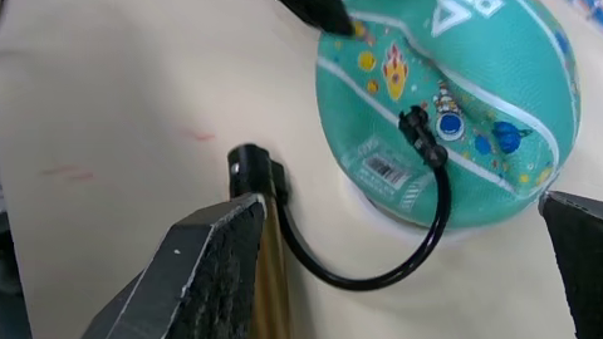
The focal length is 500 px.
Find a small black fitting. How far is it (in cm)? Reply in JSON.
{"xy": [412, 124], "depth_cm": 28.3}
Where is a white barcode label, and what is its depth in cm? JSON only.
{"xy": [382, 166], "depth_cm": 31.3}
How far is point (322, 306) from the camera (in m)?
0.314
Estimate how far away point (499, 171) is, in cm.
27.3
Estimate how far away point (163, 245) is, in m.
0.072
